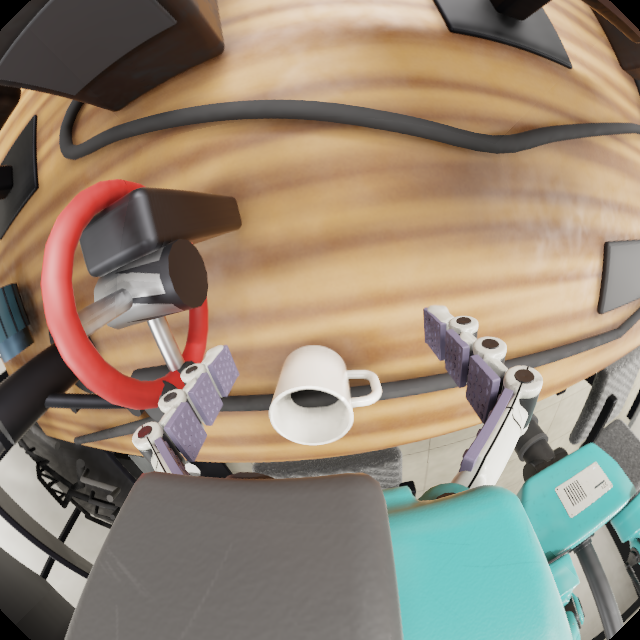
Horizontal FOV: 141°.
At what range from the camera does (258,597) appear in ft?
0.036

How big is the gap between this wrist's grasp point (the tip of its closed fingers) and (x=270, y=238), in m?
0.176

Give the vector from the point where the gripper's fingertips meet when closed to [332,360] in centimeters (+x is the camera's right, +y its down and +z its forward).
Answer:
(1.1, 3.4, 15.3)

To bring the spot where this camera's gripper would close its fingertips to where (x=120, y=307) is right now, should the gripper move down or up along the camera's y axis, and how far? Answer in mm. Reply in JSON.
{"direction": "up", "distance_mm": 21}

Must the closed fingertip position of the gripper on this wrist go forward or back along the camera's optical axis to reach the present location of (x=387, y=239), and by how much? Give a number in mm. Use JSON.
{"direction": "forward", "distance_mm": 126}

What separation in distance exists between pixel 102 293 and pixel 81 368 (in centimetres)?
6.7

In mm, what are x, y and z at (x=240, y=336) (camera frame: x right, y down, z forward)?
(-103, 21, 327)

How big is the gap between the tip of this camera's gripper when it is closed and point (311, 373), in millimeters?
124

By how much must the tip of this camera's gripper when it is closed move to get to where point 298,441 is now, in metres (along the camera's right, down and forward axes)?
(-0.028, 0.126, 0.128)

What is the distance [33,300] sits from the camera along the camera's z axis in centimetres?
31.3

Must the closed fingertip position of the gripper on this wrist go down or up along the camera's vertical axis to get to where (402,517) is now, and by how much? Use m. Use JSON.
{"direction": "down", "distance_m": 0.018}

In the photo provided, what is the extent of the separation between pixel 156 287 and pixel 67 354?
6.2 centimetres

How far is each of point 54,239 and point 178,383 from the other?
0.119 meters

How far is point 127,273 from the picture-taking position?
125mm

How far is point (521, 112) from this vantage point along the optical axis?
0.625 ft

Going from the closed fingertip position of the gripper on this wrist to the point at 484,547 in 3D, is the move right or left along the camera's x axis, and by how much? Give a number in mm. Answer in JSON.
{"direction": "right", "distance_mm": 21}

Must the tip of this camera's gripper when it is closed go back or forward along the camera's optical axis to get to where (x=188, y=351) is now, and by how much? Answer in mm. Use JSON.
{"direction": "forward", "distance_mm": 35}

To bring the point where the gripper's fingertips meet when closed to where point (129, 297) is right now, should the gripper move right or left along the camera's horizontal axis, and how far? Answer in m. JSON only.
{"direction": "left", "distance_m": 0.115}

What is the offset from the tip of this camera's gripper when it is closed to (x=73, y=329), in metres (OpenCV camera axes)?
(-0.114, -0.009, -0.069)

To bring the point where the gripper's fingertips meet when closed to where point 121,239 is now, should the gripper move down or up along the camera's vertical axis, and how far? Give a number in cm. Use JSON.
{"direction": "up", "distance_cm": 6.0}
